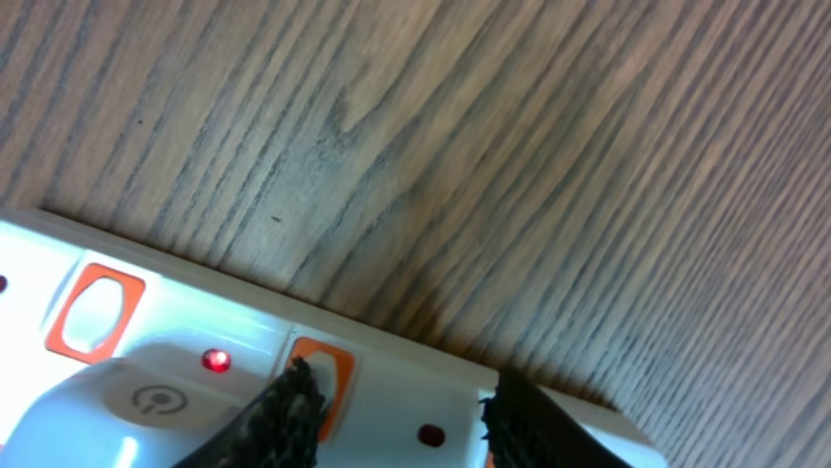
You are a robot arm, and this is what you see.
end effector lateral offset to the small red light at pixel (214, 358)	Left by 4.7 centimeters
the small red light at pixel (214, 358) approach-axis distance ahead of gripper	0.6 centimeters
